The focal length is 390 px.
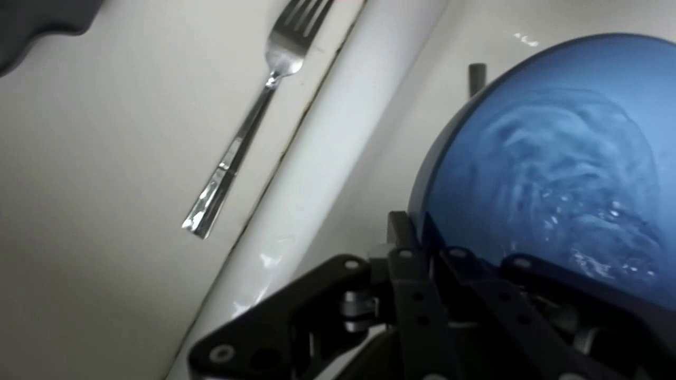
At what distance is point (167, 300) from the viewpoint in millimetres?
291

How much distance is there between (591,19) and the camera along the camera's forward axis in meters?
0.370

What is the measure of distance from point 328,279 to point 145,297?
0.236m

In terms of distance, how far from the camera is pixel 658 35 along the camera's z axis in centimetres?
35.7

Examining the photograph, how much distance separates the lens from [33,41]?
9.65 inches

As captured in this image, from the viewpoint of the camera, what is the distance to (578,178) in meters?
0.180

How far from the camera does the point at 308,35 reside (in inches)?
9.77

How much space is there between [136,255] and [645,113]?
316 mm

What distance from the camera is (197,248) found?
28.4 cm

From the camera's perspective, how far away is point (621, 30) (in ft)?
1.203

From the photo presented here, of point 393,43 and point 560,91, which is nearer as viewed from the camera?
point 560,91

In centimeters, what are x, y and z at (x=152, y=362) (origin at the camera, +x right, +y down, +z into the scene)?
(-14.4, 13.1, 29.8)

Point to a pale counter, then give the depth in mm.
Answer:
(105,184), 279 mm

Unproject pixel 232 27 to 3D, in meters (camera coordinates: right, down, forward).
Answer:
(-0.071, -0.109, 0.256)

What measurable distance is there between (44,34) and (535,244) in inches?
12.32

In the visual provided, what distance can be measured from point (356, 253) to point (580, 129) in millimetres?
297

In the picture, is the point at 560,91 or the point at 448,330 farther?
the point at 560,91

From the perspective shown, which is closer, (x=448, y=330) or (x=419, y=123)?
(x=448, y=330)
